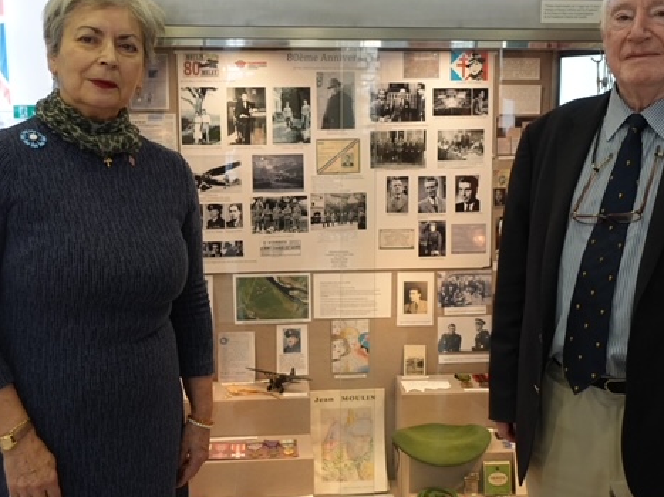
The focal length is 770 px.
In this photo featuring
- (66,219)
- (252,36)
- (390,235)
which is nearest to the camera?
(66,219)

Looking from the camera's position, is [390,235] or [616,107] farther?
[390,235]

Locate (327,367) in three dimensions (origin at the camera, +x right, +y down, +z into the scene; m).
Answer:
(-0.01, 0.39, 2.52)

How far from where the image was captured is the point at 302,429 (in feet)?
8.09

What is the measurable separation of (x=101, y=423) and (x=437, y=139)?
137cm

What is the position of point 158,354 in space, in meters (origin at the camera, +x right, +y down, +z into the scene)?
(-0.33, 0.20, 1.49)

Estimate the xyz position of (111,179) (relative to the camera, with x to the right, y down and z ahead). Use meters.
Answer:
(-0.41, -0.13, 1.44)

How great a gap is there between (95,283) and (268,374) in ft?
4.03

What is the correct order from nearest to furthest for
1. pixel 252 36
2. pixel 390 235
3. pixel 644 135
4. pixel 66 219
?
pixel 66 219
pixel 644 135
pixel 252 36
pixel 390 235

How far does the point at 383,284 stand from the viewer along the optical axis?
8.14 ft

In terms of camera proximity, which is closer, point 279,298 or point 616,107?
point 616,107

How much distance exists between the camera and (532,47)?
2.18m

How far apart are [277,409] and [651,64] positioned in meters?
1.51

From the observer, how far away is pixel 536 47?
218cm

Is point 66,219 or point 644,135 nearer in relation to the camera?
point 66,219

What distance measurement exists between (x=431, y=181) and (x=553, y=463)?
3.22 feet

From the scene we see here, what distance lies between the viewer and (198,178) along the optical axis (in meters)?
2.35

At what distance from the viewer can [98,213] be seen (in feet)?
4.58

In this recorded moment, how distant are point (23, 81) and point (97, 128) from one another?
9.08 metres

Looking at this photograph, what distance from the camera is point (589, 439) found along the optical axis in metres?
1.68

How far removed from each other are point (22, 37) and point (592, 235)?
31.3 feet

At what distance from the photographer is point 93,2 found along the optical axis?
1411 mm

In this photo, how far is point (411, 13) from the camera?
6.62 feet
